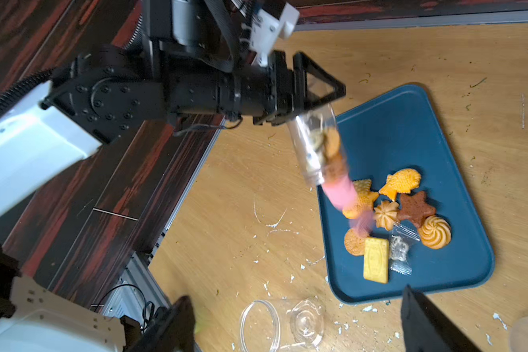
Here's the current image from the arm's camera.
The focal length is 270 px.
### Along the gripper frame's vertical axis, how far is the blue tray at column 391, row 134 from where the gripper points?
8.5 centimetres down

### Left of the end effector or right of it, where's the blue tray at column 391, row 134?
right

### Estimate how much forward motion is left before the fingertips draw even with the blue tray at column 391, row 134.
36.4 centimetres

